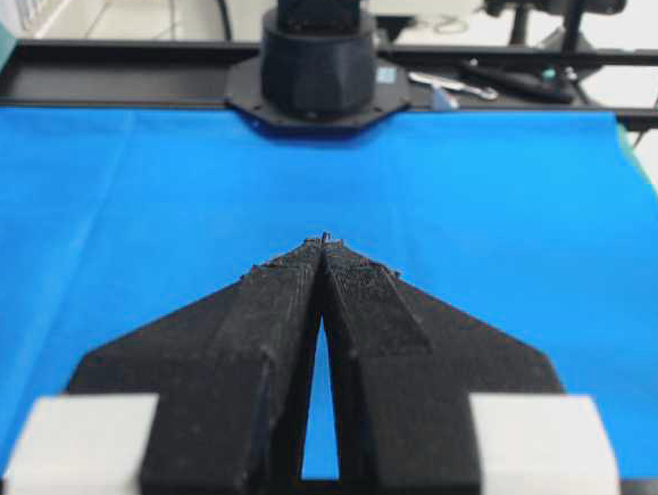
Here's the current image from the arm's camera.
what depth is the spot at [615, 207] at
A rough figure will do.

65 cm.

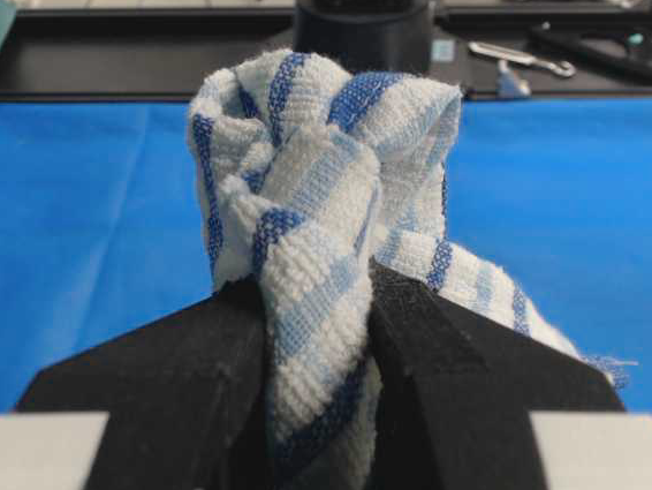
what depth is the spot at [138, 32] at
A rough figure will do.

83 cm.

